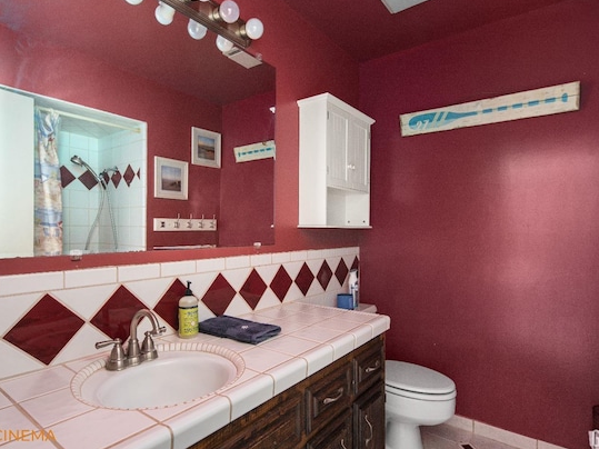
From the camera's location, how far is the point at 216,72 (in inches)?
64.2

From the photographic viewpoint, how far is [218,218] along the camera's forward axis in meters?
1.61

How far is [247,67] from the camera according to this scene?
1780 millimetres

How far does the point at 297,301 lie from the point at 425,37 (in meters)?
1.93

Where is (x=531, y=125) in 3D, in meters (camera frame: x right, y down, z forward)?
(1.35, -0.58, 2.17)

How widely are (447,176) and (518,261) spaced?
0.67 meters

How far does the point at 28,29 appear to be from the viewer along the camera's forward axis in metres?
1.00

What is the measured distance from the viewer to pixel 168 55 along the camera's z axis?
1.41 metres

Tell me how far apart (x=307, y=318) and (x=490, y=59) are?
198cm

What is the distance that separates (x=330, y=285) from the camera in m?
2.42

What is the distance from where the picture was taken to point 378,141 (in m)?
2.72

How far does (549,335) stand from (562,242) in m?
0.53

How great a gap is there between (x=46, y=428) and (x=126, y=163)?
830mm

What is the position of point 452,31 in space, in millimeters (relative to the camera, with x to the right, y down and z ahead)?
(990, -1252, 2382)

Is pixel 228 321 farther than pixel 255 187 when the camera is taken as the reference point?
No

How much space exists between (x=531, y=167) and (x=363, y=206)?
990 millimetres

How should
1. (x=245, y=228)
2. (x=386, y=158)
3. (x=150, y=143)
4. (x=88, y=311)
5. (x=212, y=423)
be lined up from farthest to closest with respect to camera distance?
(x=386, y=158) > (x=245, y=228) > (x=150, y=143) > (x=88, y=311) > (x=212, y=423)

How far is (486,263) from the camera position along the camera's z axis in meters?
2.30

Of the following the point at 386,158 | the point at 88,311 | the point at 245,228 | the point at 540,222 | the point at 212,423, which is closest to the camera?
the point at 212,423

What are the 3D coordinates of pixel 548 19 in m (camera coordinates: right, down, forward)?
(1.43, -1.18, 2.15)

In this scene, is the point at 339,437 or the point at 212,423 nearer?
the point at 212,423

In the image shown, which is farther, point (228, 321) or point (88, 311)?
point (228, 321)

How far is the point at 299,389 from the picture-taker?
1.13m
